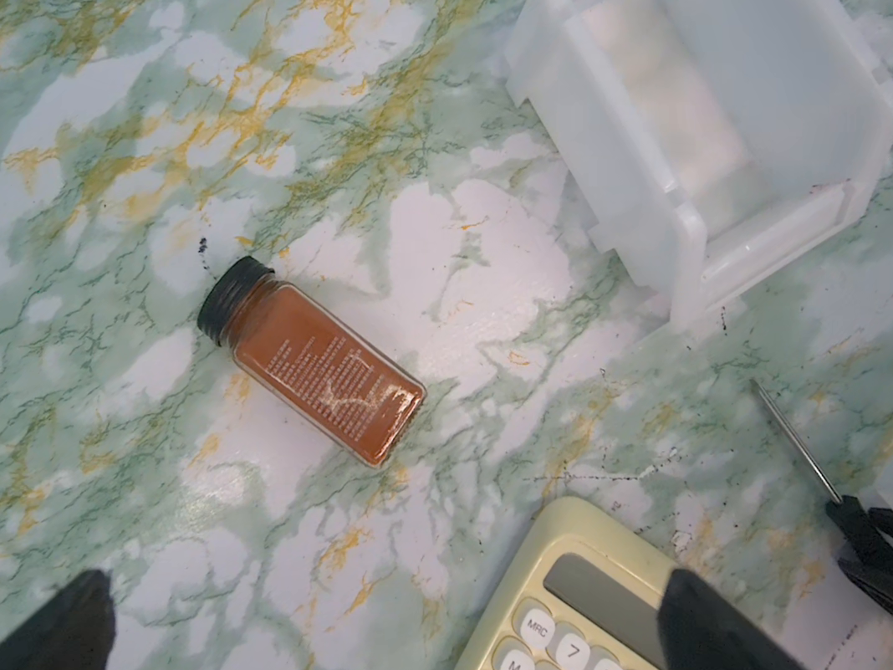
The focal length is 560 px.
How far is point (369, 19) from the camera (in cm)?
32.3
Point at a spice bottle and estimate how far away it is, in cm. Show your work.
Pixel: (294, 345)
Edges: (214, 286), (403, 431)
Span in pixels = sqrt((403 - 214)^2 + (431 - 286)^2) = 238 px
True span ≈ 10.5 cm
Depth = focal length * true span / span in pixels = 560 * 10.5 / 238 = 24.7 cm
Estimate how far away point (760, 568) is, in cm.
29.2
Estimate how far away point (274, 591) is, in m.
0.277
